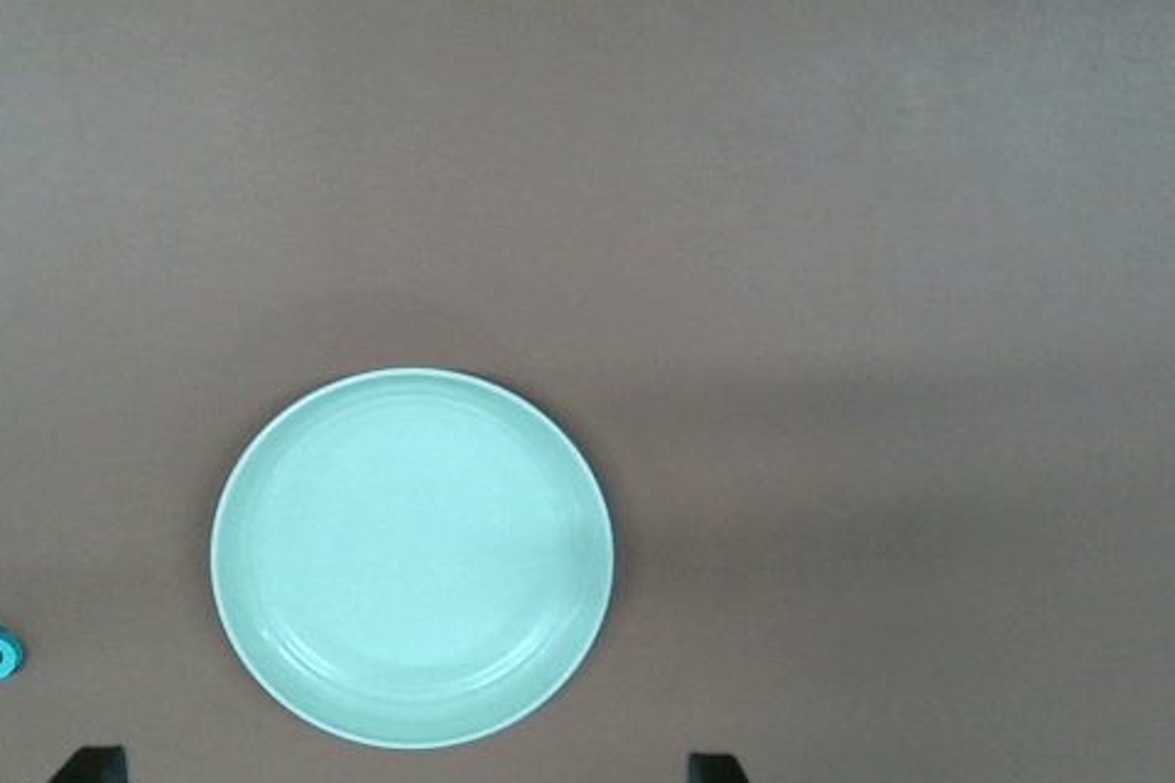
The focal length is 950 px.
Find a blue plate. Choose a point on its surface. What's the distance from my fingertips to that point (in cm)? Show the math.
Where the fingertips would meet: pixel (416, 774), depth ≈ 16.4 cm
Blue plate: pixel (415, 553), depth ≈ 49.5 cm
Ahead = object depth - fingertip depth = 49.5 - 16.4 = 33.1 cm
Right of the fingertips ≈ -2.2 cm
Down from the fingertips ≈ 0.5 cm
Straight-line distance = √(ahead² + right² + down²) = √(33.1² + (-2.2)² + 0.5²) = 33.2 cm
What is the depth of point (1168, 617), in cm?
52.4
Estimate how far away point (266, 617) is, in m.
0.49
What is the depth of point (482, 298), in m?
0.47
